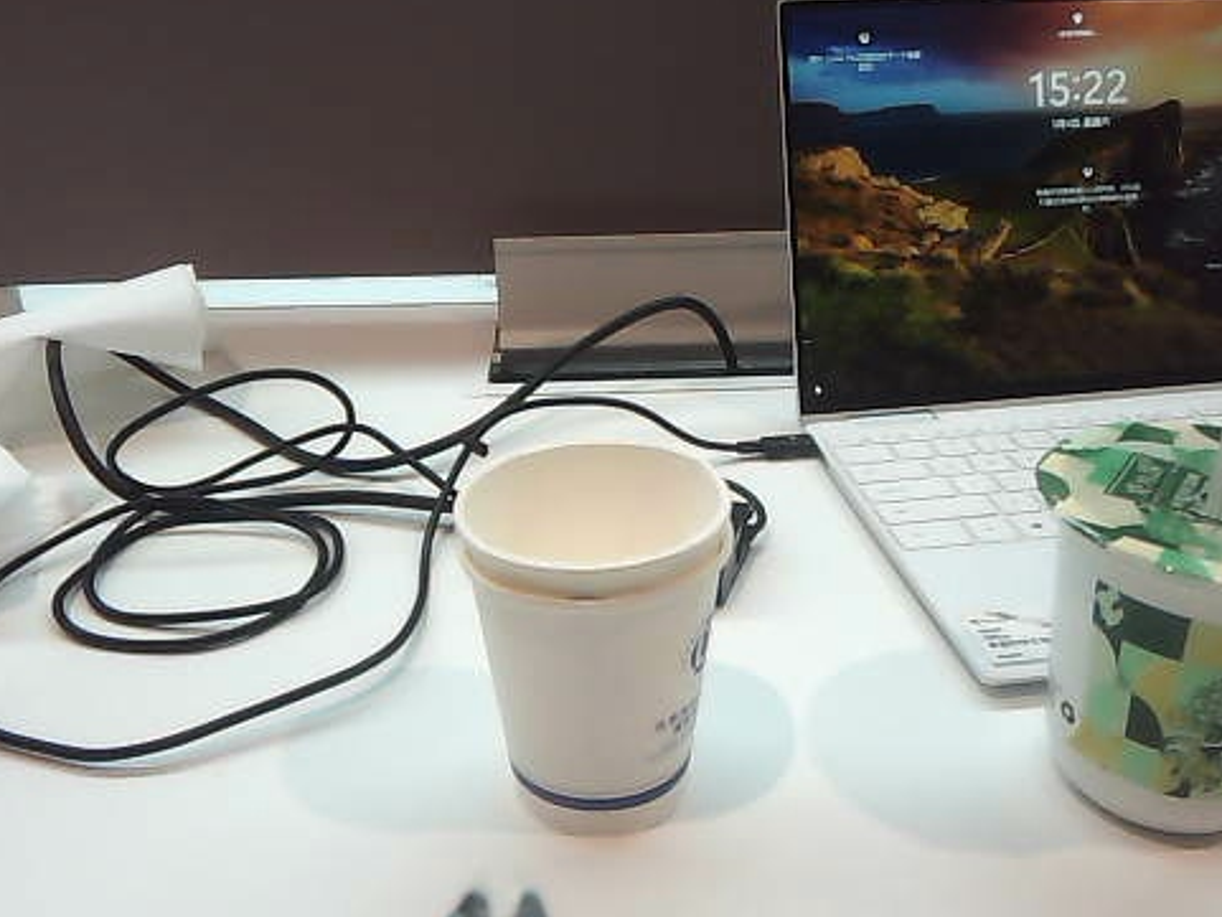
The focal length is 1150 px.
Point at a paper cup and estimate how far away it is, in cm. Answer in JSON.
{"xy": [598, 628], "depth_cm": 28.3}
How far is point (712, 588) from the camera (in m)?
0.300
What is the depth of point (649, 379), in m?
0.626
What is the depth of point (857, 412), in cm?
56.2
